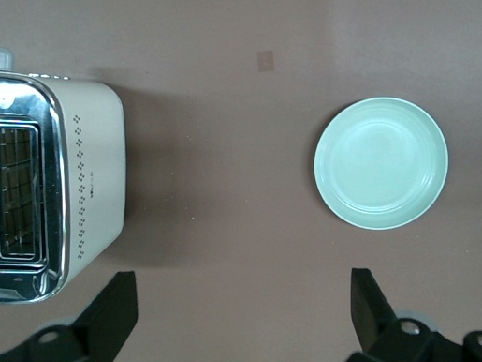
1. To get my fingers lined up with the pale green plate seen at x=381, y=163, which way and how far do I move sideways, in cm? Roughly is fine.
right: 18
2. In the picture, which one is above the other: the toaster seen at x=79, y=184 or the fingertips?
the toaster seen at x=79, y=184
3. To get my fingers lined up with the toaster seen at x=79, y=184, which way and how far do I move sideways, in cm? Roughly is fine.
left: 20
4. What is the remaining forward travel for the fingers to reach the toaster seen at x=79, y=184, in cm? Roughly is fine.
24
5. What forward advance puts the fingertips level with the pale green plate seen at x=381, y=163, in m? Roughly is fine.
0.39
